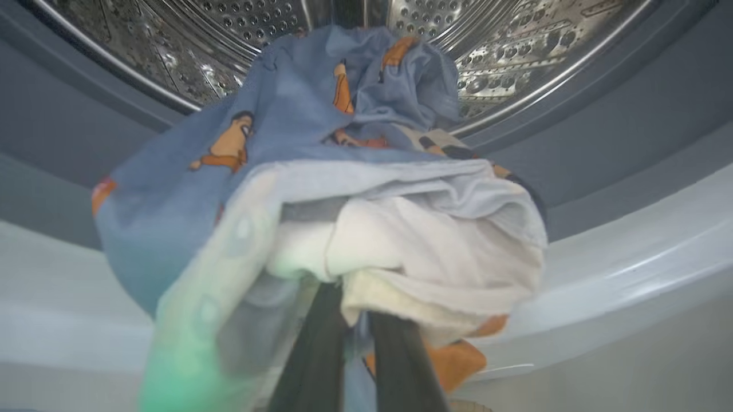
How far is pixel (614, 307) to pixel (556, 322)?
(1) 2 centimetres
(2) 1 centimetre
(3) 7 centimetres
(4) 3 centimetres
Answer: (4) 3 centimetres
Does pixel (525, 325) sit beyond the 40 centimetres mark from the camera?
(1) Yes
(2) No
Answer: (2) No
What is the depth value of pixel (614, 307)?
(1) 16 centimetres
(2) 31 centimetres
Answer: (1) 16 centimetres
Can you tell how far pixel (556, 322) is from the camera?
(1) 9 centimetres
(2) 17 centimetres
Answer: (2) 17 centimetres
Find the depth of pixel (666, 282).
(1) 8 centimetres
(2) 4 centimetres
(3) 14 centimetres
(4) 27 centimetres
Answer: (3) 14 centimetres
